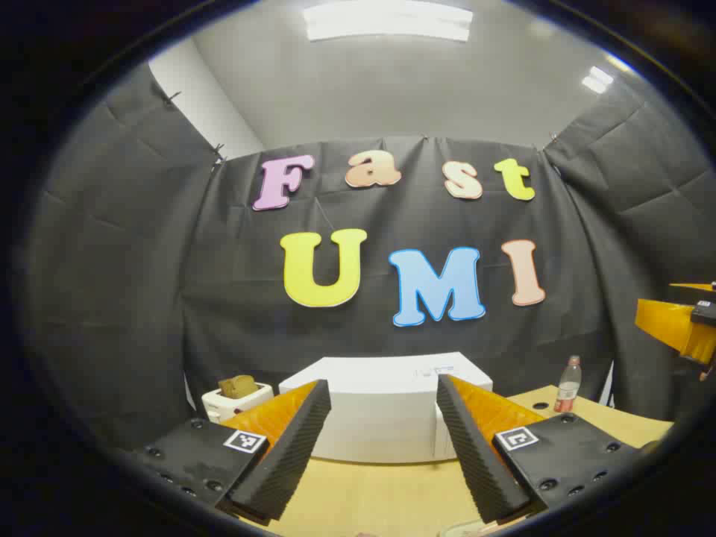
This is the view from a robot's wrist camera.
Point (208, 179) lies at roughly 1082mm from the camera.
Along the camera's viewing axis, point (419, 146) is 1092mm out.
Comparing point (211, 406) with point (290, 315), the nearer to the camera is point (211, 406).
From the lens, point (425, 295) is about 861mm away.
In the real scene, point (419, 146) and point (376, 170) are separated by 305mm, point to point.
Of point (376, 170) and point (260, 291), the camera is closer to point (260, 291).
